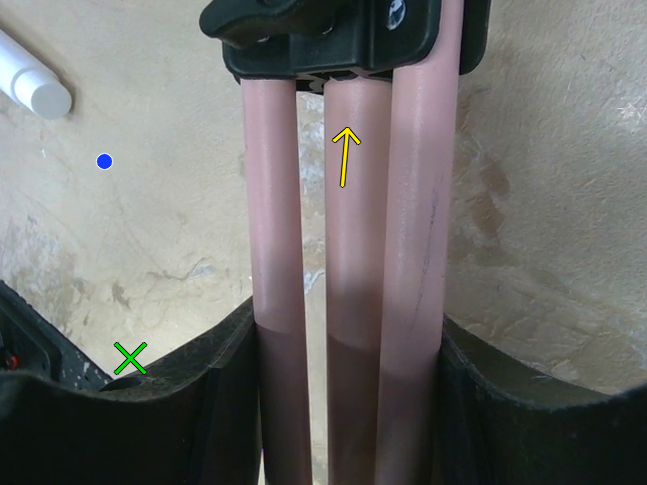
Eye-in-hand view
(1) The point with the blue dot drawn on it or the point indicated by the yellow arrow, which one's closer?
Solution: point indicated by the yellow arrow
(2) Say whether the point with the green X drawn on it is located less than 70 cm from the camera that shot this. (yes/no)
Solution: Yes
